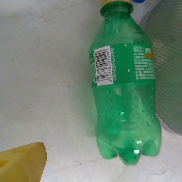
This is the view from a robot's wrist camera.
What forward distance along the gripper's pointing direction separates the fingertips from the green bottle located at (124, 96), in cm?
4.3 cm forward.

